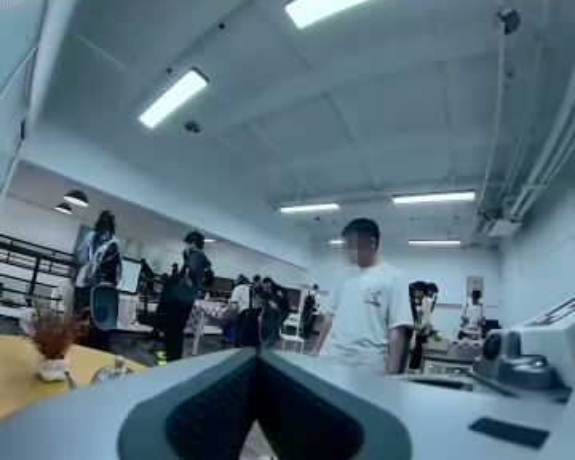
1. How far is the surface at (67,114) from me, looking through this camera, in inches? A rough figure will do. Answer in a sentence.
The surface at (67,114) is at a depth of 98 inches.
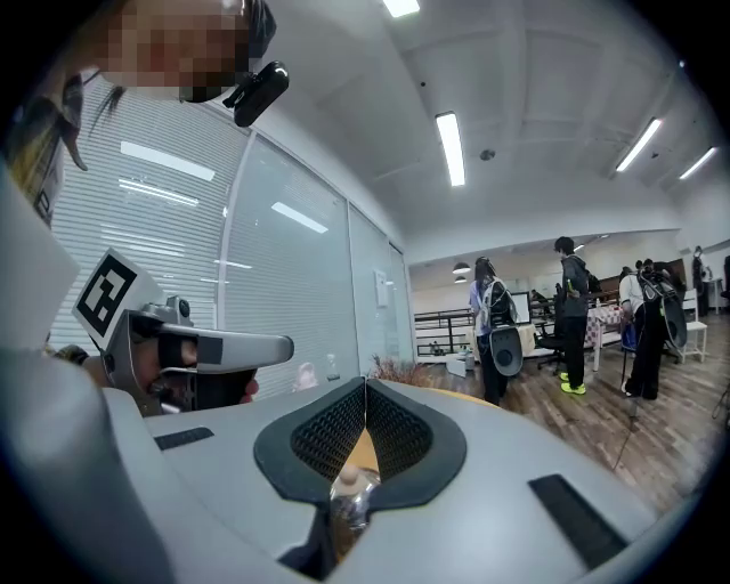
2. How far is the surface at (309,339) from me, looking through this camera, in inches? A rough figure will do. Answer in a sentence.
The surface at (309,339) is at a depth of 43 inches.
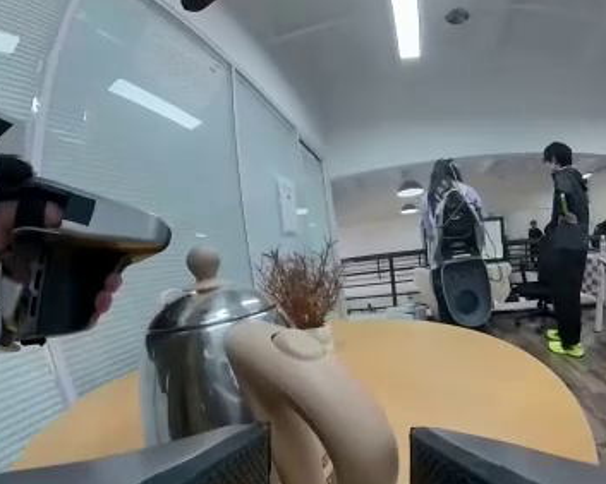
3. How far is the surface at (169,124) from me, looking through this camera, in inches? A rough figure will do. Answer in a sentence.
The surface at (169,124) is at a depth of 45 inches.
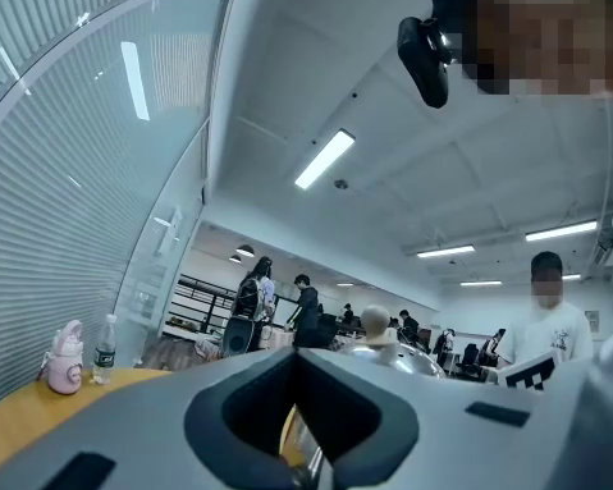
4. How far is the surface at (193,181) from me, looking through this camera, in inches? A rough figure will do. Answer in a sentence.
The surface at (193,181) is at a depth of 72 inches.
